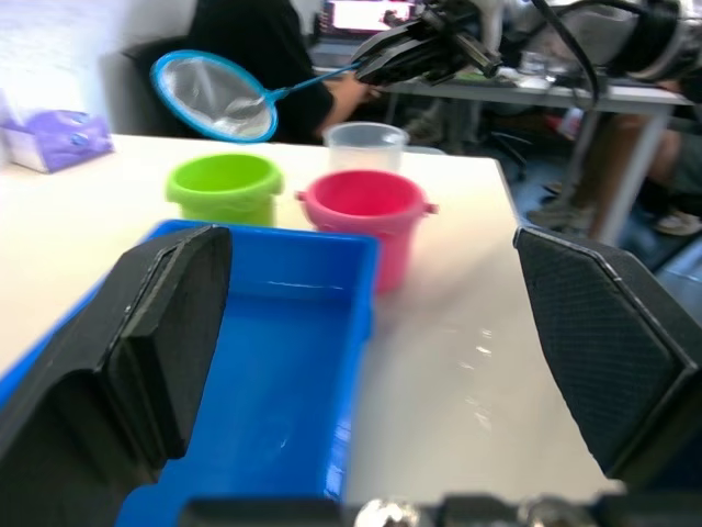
The z-distance from the camera to the point at (147, 249) is 7 cm.
Going straight from the point at (82, 115) to the point at (147, 249) covers 75 cm.
The point at (125, 475) and the point at (270, 169) are 40 cm apart.
distance from the point at (255, 21) to the point at (365, 180) is roughly 67 cm
The point at (125, 475) appears at a camera distance of 6 cm.
